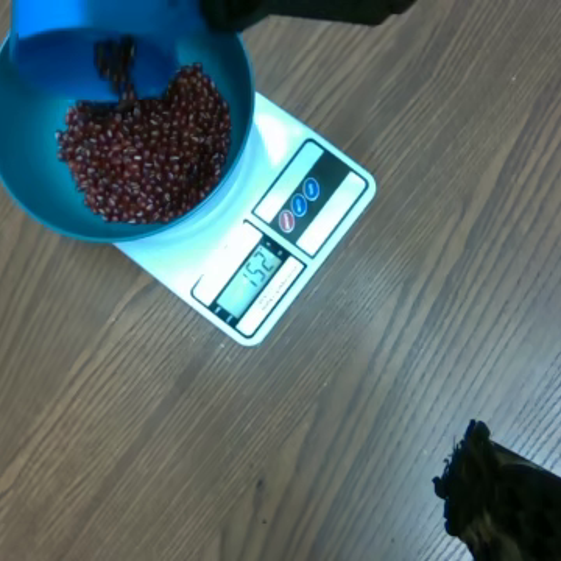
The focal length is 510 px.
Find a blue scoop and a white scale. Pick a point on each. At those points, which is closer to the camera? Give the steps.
Blue scoop: at (56, 25), depth ≈ 22.5 cm
White scale: at (237, 259), depth ≈ 36.4 cm
Comparison: 22.5 < 36.4
Closer: blue scoop
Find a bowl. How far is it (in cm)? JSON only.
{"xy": [22, 109], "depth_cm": 33.5}
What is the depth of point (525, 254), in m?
0.35
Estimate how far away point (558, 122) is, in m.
0.35
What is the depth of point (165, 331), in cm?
38.7
